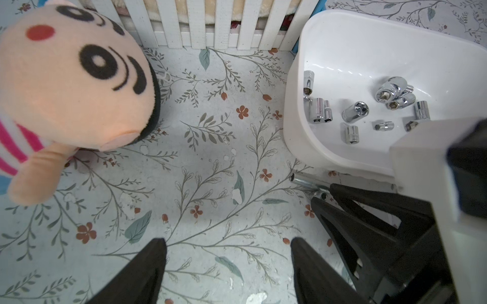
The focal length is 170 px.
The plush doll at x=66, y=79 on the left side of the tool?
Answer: Yes
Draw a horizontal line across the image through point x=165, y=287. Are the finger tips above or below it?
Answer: The finger tips appear above point x=165, y=287 in the image.
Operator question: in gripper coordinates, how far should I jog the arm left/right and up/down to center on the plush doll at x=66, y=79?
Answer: Go 10.0 cm to the left and 7.8 cm up.
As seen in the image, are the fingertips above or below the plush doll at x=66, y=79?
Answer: The fingertips appear below the plush doll at x=66, y=79 in the image.
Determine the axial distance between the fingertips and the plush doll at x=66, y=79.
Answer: 4.8 cm from the fingertips.
